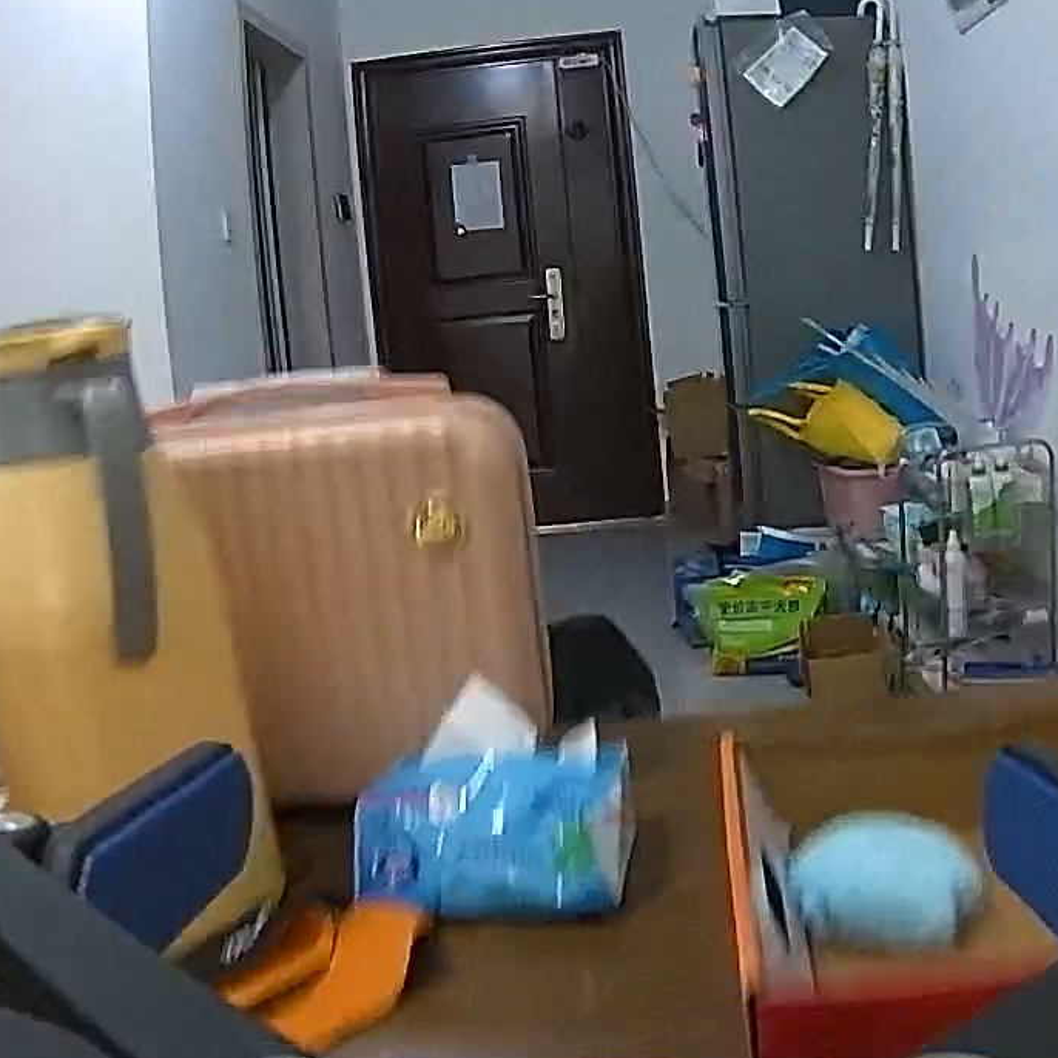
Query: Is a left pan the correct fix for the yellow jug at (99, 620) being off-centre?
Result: Yes
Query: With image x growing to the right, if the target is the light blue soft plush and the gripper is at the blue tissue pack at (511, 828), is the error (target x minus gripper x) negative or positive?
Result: Positive
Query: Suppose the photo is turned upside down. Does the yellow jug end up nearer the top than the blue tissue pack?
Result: No
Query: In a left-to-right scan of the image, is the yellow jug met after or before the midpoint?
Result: Before
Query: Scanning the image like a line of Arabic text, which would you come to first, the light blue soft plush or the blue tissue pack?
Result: The light blue soft plush
